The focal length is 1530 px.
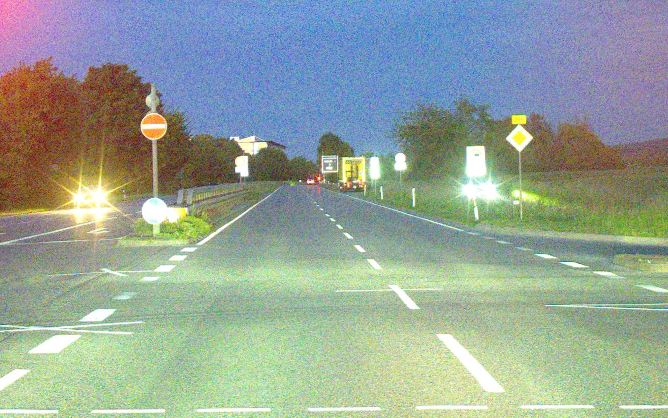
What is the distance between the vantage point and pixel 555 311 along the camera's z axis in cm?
1783

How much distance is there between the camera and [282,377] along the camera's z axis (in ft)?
38.5

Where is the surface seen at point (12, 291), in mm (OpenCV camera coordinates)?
(-4457, 1139, 21065)

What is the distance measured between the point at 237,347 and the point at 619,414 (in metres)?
4.66

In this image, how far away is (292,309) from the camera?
1793 cm

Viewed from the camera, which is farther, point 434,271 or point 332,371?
point 434,271

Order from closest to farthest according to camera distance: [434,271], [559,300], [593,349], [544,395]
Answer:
[544,395] < [593,349] < [559,300] < [434,271]

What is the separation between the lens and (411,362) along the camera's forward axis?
41.6 ft

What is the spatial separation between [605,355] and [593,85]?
1307 inches

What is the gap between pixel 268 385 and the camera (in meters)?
11.4

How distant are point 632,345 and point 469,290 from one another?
270 inches

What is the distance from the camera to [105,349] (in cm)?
1368

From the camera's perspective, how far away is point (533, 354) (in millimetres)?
13334

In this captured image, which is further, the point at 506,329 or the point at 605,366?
the point at 506,329

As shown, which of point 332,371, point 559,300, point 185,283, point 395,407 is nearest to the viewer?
point 395,407

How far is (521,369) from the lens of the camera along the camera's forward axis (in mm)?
12348

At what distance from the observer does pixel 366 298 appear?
19.7 metres

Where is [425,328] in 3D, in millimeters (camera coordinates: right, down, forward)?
(932, 1207, 15591)

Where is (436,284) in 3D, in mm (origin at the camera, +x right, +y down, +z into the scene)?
(1447, 1071, 21749)

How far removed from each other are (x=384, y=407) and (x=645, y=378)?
8.56 ft

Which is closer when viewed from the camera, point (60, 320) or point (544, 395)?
point (544, 395)

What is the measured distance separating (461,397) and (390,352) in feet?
9.39

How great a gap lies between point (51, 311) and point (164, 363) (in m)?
5.32
